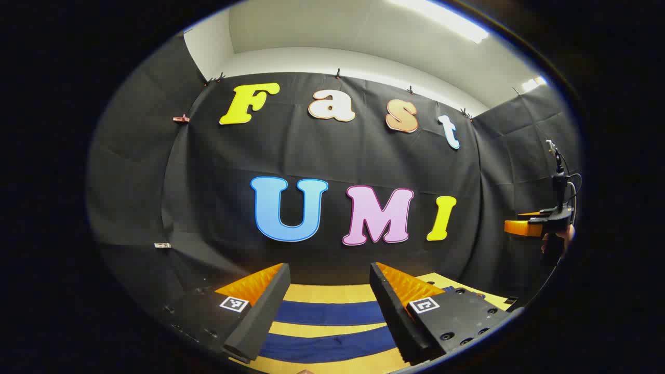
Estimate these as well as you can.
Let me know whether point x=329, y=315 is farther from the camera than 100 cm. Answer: no
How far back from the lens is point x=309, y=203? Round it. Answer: approx. 71 cm
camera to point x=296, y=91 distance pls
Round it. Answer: approx. 70 cm
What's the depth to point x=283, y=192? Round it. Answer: approx. 70 cm
